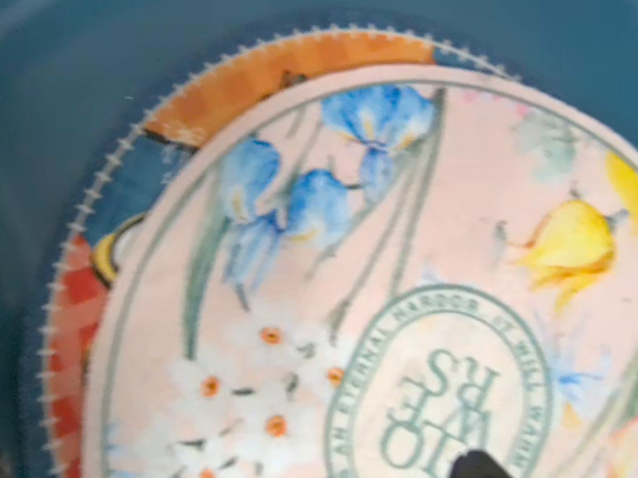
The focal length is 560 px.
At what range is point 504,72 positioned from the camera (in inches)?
6.89

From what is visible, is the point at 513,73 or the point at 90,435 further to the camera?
the point at 513,73

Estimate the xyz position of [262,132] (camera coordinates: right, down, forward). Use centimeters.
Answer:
(-1.7, -3.0, 16.4)

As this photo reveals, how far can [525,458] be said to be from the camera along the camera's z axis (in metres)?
0.174

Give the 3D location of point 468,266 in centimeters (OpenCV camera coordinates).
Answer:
(4.1, 0.6, 17.1)

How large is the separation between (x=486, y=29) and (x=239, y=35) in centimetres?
7.5

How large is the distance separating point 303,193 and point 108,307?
63mm

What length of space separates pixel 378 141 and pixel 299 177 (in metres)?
0.025

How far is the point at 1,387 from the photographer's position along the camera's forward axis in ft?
0.498

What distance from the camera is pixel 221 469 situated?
0.525 feet

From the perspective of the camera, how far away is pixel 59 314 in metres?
0.153

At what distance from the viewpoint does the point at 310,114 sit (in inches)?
6.52

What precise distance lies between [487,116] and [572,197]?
32mm

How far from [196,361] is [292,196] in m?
0.051

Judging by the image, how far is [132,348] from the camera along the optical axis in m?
0.157

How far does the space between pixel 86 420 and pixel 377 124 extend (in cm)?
11.3

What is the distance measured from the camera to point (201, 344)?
0.524ft

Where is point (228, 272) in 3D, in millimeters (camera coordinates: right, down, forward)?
(-27, 8, 161)

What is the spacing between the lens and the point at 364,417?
0.166 m
